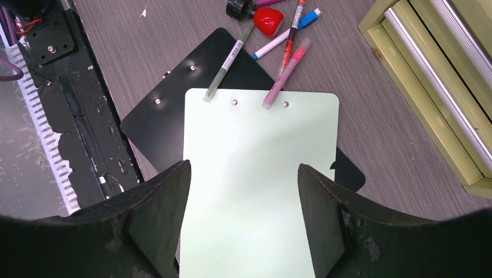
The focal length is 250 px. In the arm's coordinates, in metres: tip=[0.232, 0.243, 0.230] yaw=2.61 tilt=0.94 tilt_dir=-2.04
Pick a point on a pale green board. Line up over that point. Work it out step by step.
Pale green board: at (250, 143)
Where the gripper would land: (256, 160)
Offset right in the picture ≈ -0.010 m
Offset up in the picture ≈ 0.024 m
Picture right, in the arm's axes = (cos(yaw), sin(yaw)) = (cos(2.61), sin(2.61)) = (-0.862, 0.507)
Picture up, in the arm's axes = (-sin(yaw), cos(yaw)) = (-0.507, -0.862)
Move = offset right × picture right + offset up × picture up = -0.010 × (-0.862, 0.507) + 0.024 × (-0.507, -0.862) = (-0.004, -0.026) m
Goal = tip + move = (0.232, 0.243) + (-0.004, -0.026) = (0.228, 0.217) m
Length of the move = √((-0.004)² + (-0.026)²) = 0.026 m
Lined up before moving (within 0.02 m)? 0.026 ≥ 0.02, so no
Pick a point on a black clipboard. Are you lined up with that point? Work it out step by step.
Black clipboard: at (152, 124)
Where the gripper would land: (256, 160)
Offset right in the picture ≈ -0.157 m
Offset up in the picture ≈ 0.052 m
Picture right, in the arm's axes = (cos(yaw), sin(yaw)) = (cos(2.61), sin(2.61)) = (-0.862, 0.507)
Picture up, in the arm's axes = (-sin(yaw), cos(yaw)) = (-0.507, -0.862)
Move = offset right × picture right + offset up × picture up = -0.157 × (-0.862, 0.507) + 0.052 × (-0.507, -0.862) = (0.109, -0.124) m
Goal = tip + move = (0.232, 0.243) + (0.109, -0.124) = (0.341, 0.119) m
Length of the move = √(0.109² + (-0.124)²) = 0.165 m
Lined up (within 0.02 m)? 0.165 ≥ 0.02, so no
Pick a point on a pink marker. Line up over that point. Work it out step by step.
Pink marker: at (297, 55)
Where the gripper would land: (256, 160)
Offset right in the picture ≈ 0.057 m
Offset up in the picture ≈ 0.148 m
Picture right, in the arm's axes = (cos(yaw), sin(yaw)) = (cos(2.61), sin(2.61)) = (-0.862, 0.507)
Picture up, in the arm's axes = (-sin(yaw), cos(yaw)) = (-0.507, -0.862)
Move = offset right × picture right + offset up × picture up = 0.057 × (-0.862, 0.507) + 0.148 × (-0.507, -0.862) = (-0.124, -0.099) m
Goal = tip + move = (0.232, 0.243) + (-0.124, -0.099) = (0.108, 0.144) m
Length of the move = √((-0.124)² + (-0.099)²) = 0.159 m
Lined up before moving (within 0.02 m)? 0.159 ≥ 0.02, so no
